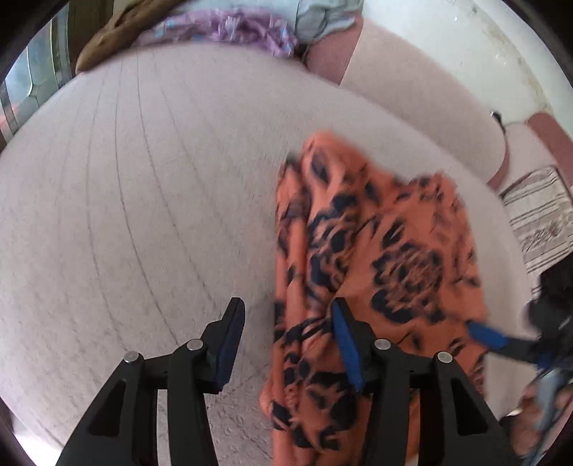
The camera's distance to the spot at (133,271) is greater than its distance to the spot at (176,353) by 5.2 centimeters.
Measured from the camera, the farther of the spot at (139,210) and the spot at (370,151) is the spot at (370,151).
Checking the spot at (328,66) against the spot at (350,224), the one with less depth is the spot at (350,224).
The straight-line distance between the spot at (176,353) and the spot at (328,66) is 58.4 centimeters.
The z-distance from the camera to the spot at (362,213) is 13.7 centimeters.
The estimated distance from the spot at (133,271) to the spot at (362,213) is 15.6 centimeters.
